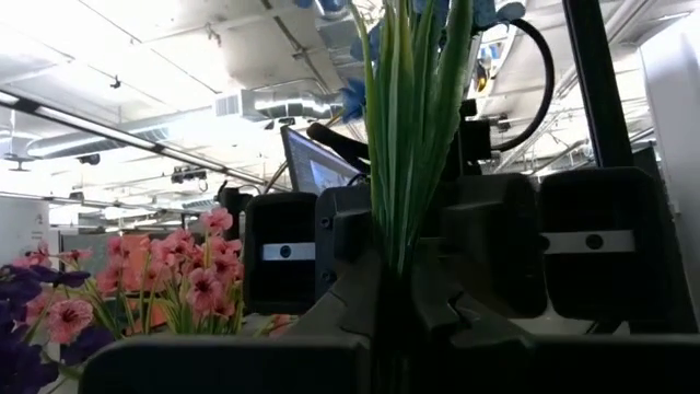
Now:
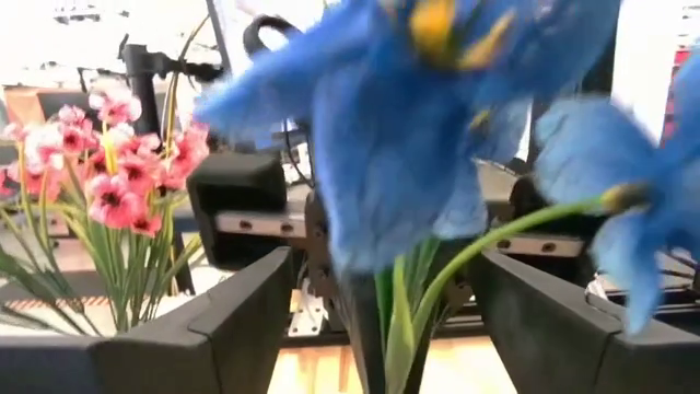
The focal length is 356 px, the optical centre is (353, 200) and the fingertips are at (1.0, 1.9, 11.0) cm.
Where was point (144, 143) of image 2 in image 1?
[230, 246]
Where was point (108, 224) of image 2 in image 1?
[197, 306]
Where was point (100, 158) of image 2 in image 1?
[198, 258]
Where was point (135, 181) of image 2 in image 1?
[220, 273]
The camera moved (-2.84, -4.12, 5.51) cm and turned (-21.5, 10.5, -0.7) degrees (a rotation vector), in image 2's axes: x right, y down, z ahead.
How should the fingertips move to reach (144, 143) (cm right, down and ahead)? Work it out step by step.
Match in image 1: (230, 246)
Lens distortion: small
Without the rotation = (230, 246) rotated by (21.5, -10.5, 0.7) degrees = (146, 106)
Disparity in y = 106 − 143 = -37 px
Pixels from centre = 106 − 200 = -94 px
Depth = (focal length × move down − pixels from centre × move ahead) ÷ disparity = (356 × (-4.12) − (-94) × 5.51) ÷ (-37) = (-1466.72 − (-517.94)) ÷ (-37) = -948.78 ÷ (-37) = 25.6 cm
Right of the camera = (x − centre x) × depth ÷ focal length = (144 − 353) × 25.6 ÷ 356 = -15.0 cm
Down from the camera = (y − centre y) × depth ÷ focal length = (143 − 200) × 25.6 ÷ 356 = -4.1 cm
Offset = (right, down, depth) − fingertips = (-15.0, -4.1, 25.6) − (1.0, 1.9, 11.0) = (-16.0, -6.0, 14.6) cm
Is that point where the fingertips would close? no
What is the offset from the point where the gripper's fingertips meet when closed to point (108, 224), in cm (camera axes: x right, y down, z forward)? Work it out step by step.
Match in image 1: (197, 306)
Lens distortion: small
Without the rotation = (197, 306) rotated by (21.5, -10.5, 0.7) degrees = (119, 170)
Disparity in y = 170 − 224 = -54 px
Pixels from centre = 170 − 200 = -30 px
Depth = (focal length × move down − pixels from centre × move ahead) ÷ disparity = (356 × (-4.12) − (-30) × 5.51) ÷ (-54) = (-1466.72 − (-165.3)) ÷ (-54) = -1301.42 ÷ (-54) = 24.1 cm
Right of the camera ≈ -16.8 cm
Down from the camera ≈ 1.7 cm
Offset = (right, down, depth) − fingertips = (-16.8, 1.7, 24.1) − (1.0, 1.9, 11.0) = (-17.8, -0.2, 13.1) cm
Is that point where the fingertips would close? no
